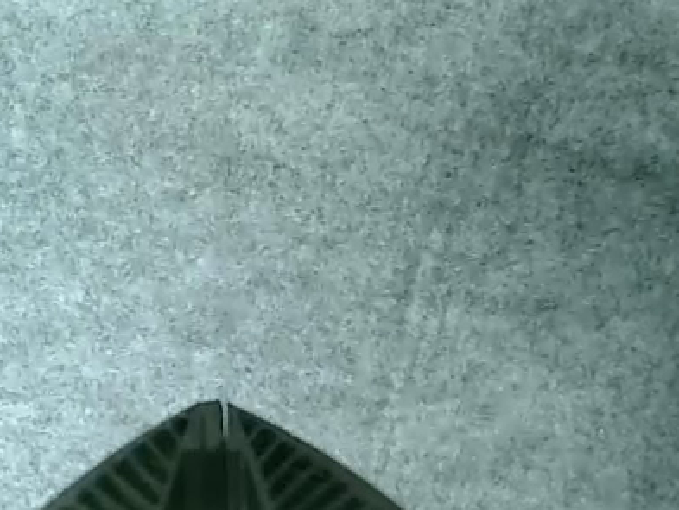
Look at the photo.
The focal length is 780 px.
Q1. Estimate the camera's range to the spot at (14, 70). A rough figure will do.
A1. 26 cm.

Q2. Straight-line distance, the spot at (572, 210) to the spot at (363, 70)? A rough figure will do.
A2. 8 cm.

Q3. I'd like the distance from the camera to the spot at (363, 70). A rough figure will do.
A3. 25 cm.

